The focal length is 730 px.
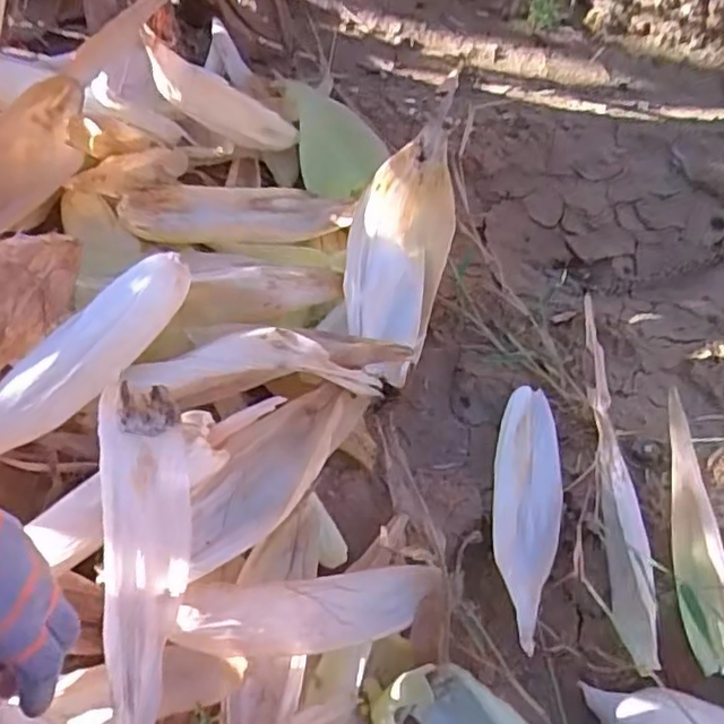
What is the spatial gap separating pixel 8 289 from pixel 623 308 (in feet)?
1.83

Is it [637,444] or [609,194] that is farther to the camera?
[609,194]

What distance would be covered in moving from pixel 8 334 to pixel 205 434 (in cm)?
16.6

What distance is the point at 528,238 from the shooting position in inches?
30.49

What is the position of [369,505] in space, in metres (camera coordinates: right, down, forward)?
(0.006, 0.111, 0.563)

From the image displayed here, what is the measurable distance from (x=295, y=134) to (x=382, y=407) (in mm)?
329

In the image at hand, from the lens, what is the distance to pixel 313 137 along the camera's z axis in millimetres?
743

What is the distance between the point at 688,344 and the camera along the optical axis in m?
0.70

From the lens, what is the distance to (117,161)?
0.60m

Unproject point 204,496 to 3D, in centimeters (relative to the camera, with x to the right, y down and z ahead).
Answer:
(-10.7, 9.1, 49.1)

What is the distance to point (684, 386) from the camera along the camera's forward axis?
0.66 metres

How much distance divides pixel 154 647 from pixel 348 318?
0.937 feet

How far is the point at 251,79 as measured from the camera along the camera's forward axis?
2.488 ft

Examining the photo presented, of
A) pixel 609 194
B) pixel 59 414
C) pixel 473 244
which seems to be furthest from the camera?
pixel 609 194

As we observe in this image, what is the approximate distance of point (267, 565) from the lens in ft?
1.68

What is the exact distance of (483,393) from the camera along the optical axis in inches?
25.14

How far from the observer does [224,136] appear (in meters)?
0.69

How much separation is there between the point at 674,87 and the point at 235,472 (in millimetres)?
755

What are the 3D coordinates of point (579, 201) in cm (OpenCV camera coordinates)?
(23.7, -17.4, 79.1)

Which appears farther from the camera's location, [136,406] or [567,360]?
[567,360]

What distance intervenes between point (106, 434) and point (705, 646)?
45.9 centimetres

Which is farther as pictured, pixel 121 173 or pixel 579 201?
pixel 579 201

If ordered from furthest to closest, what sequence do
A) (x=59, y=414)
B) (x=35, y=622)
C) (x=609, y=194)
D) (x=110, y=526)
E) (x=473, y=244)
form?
(x=609, y=194)
(x=473, y=244)
(x=59, y=414)
(x=110, y=526)
(x=35, y=622)
